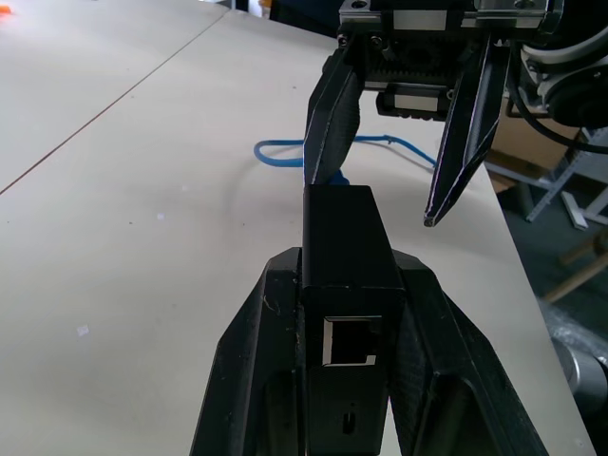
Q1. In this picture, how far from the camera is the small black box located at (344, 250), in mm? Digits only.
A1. 77

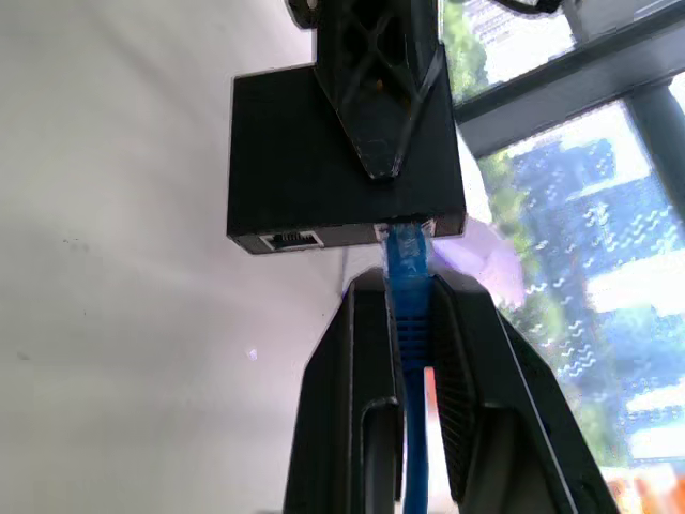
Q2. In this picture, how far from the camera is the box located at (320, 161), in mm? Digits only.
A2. 100

